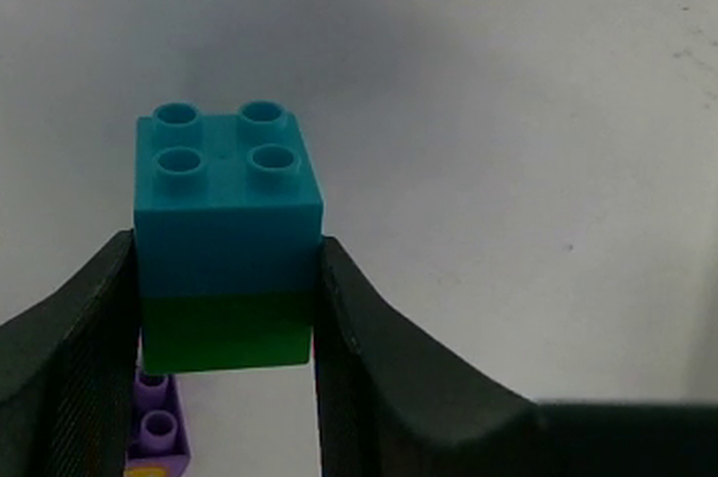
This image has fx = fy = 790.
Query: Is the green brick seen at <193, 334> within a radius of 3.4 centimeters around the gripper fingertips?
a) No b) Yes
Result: b
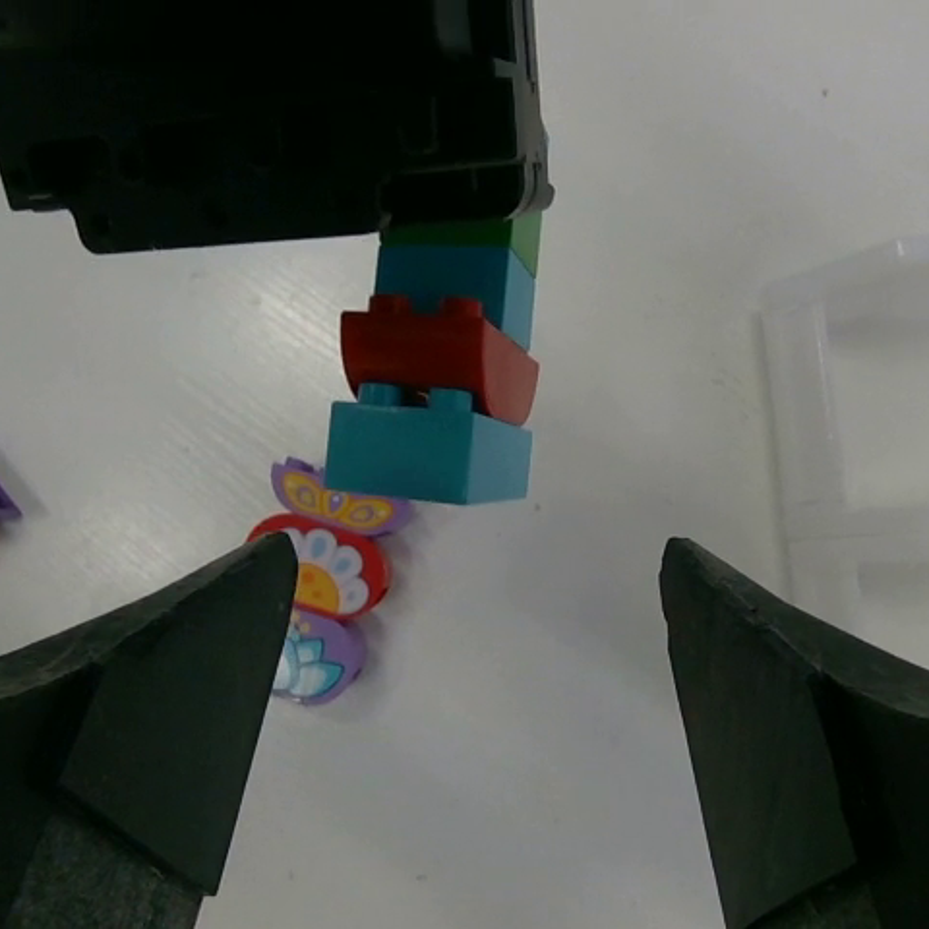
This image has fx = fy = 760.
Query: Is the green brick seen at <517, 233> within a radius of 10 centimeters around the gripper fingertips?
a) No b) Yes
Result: b
